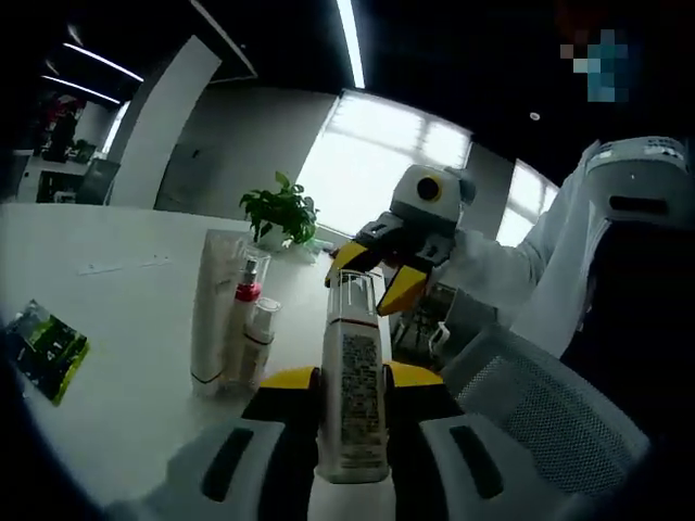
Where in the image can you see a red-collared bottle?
(239, 320)

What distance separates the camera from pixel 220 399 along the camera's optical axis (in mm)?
188

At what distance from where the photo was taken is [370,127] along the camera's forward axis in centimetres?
242.1

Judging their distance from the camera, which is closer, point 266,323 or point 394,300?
point 394,300

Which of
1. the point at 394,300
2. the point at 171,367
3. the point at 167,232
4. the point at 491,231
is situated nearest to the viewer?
the point at 394,300

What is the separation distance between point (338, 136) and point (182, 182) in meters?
2.35

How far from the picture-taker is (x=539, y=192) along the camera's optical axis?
7.150 feet

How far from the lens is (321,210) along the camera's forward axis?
100.50 inches

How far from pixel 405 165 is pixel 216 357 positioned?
2.65 m

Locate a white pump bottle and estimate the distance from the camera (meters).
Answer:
[352,402], 0.083 meters

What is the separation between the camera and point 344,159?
2483 mm

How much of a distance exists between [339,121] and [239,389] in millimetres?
2912

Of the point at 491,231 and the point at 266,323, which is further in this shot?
the point at 491,231

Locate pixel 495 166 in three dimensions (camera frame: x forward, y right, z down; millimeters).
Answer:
(2257, 1765, -1160)

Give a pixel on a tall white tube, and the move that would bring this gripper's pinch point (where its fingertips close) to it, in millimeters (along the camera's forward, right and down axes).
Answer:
(214, 309), offset (37, -111, -10)

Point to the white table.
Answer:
[119, 326]

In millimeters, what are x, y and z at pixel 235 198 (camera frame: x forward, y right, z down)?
(2538, -1473, -785)

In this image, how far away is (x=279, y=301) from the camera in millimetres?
527

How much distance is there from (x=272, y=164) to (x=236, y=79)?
6.045 feet

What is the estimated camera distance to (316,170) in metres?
2.52

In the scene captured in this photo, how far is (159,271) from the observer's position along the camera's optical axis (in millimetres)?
365
